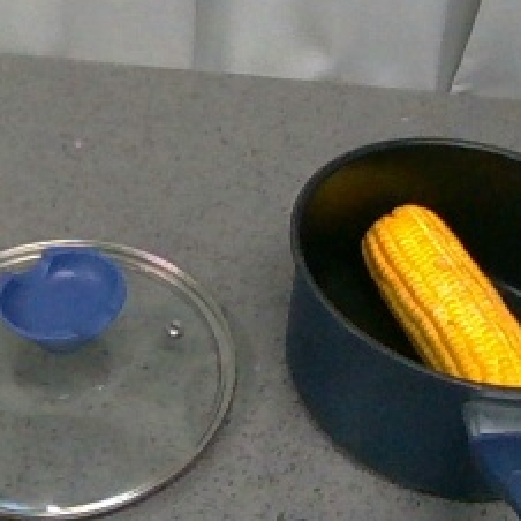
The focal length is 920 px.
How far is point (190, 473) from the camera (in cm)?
41.4
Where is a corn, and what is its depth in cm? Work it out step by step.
Position in the image: (464, 333)
Opposite edges: (410, 339), (493, 284)
Apparent size = √((493 - 410)² + (339 - 284)²) = 100 px
Physical size ≈ 4.7 cm
Distance from the camera = focal length × physical size / apparent size = 920 × 4.7 / 100 = 43.2 cm
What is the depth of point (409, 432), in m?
0.386
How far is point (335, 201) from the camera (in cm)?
47.4
